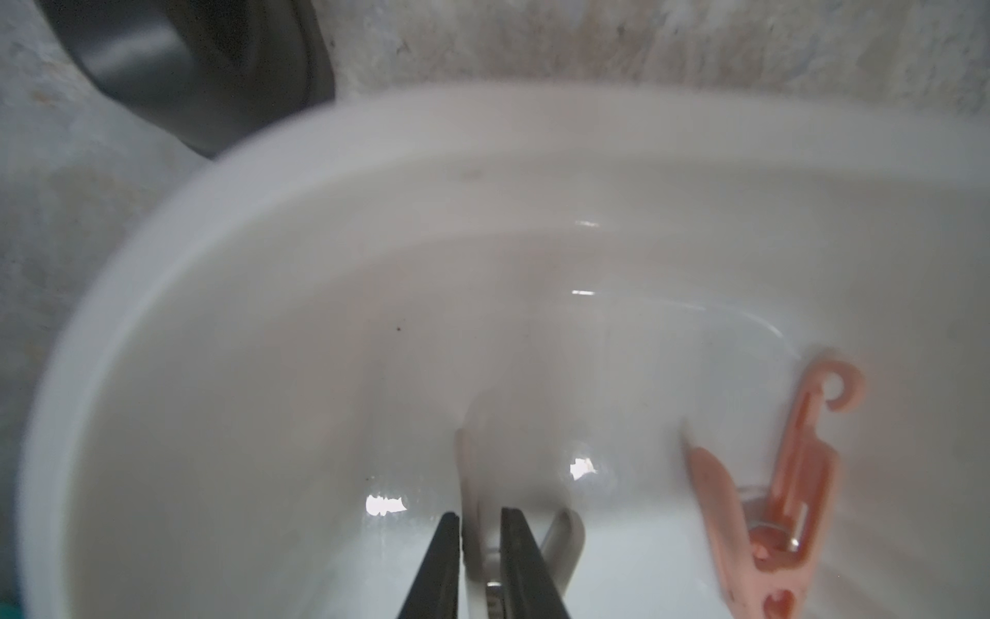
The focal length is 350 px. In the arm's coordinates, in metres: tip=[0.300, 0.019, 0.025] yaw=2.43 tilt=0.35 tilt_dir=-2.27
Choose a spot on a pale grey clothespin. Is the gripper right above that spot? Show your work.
Pale grey clothespin: at (467, 471)
Spot straight below the gripper: (482, 505)
Gap right in the picture: about -0.004 m
Gap up in the picture: about 0.010 m
Picture right, in the arm's axes = (cos(yaw), sin(yaw)) = (cos(2.43), sin(2.43)) = (-0.757, 0.653)
Picture up, in the arm's axes = (-sin(yaw), cos(yaw)) = (-0.653, -0.757)
Move = gap right * picture right + gap up * picture up = -0.004 * (-0.757, 0.653) + 0.010 * (-0.653, -0.757) = (-0.004, -0.010) m
Target = tip + move = (0.300, 0.019) + (-0.004, -0.010) = (0.296, 0.009) m
Length of the move = sqrt((-0.004)^2 + (-0.010)^2) = 0.011 m
Lined up (within 0.02 m)? 0.011 < 0.02, so yes
